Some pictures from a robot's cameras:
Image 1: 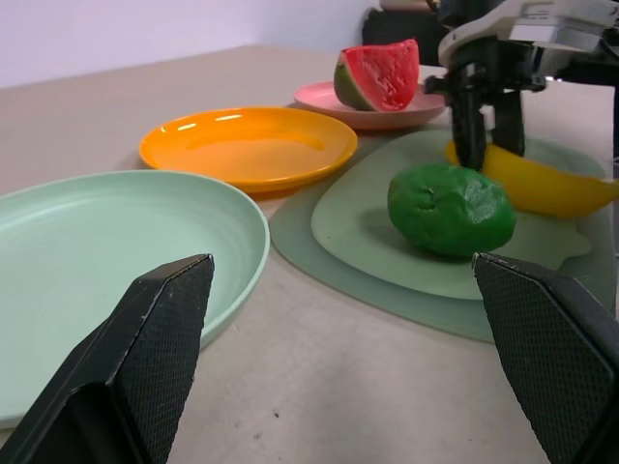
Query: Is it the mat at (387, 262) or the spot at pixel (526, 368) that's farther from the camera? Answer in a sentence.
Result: Comparing the mat at (387, 262) with the spot at pixel (526, 368), the object at greater depth is the mat at (387, 262).
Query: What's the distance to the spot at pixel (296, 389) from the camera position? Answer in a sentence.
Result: The spot at pixel (296, 389) has a depth from the camera of 15.4 cm.
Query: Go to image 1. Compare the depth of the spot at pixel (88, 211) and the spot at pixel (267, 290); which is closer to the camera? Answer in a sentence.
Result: Between the spot at pixel (88, 211) and the spot at pixel (267, 290), the lens is nearest to the spot at pixel (267, 290).
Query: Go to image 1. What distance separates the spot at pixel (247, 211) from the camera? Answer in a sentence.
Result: The estimated depth of the spot at pixel (247, 211) from the camera is 23.4 cm.
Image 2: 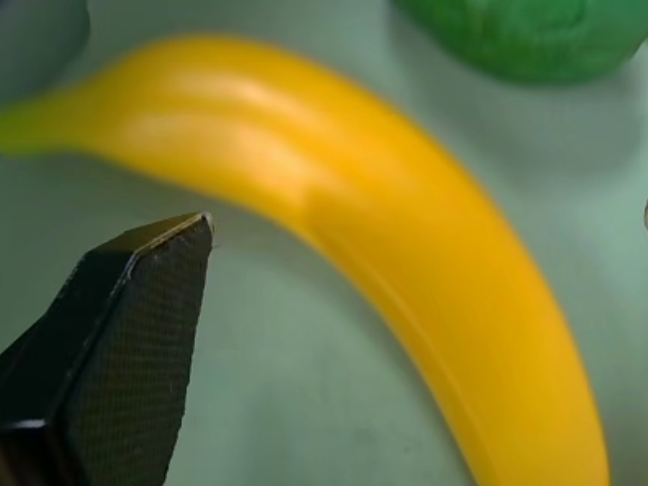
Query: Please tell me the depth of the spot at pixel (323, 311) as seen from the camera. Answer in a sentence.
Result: From where the picture was taken, the spot at pixel (323, 311) is about 15.4 cm away.
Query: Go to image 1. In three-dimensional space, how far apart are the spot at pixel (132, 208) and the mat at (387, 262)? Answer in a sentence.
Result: The actual distance between the spot at pixel (132, 208) and the mat at (387, 262) is close to 17.5 cm.
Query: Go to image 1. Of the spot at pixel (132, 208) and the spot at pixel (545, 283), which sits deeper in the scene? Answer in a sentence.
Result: Looking at the spot at pixel (132, 208) and the spot at pixel (545, 283), the one further back is the spot at pixel (132, 208).
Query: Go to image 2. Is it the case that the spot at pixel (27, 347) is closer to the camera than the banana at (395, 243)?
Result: Yep.
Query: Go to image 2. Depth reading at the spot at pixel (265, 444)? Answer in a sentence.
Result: The distance between the lens and the spot at pixel (265, 444) is 14.8 cm.
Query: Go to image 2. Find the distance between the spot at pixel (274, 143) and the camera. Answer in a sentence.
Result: The spot at pixel (274, 143) appears at a camera distance of 13.5 cm.
